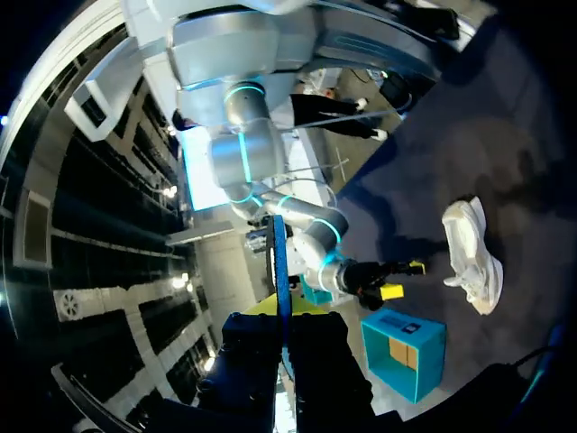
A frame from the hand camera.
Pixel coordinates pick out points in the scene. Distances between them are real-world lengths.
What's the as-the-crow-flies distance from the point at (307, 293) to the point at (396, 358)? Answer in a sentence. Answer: My estimate is 134.6cm.
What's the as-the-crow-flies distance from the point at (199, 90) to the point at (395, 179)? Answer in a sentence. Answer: My estimate is 66.3cm.
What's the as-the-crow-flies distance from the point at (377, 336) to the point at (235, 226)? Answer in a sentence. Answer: My estimate is 609.8cm.
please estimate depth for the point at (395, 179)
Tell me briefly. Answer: Estimated at 55.4cm.
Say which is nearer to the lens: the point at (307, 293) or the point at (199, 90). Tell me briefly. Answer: The point at (199, 90), I think.
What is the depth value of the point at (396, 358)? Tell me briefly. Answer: Roughly 62.1cm from the viewpoint.
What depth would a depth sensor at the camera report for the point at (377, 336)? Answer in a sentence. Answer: The point at (377, 336) sits about 68.9cm away.
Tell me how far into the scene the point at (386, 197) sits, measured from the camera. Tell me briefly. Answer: Somewhere near 62.5cm.
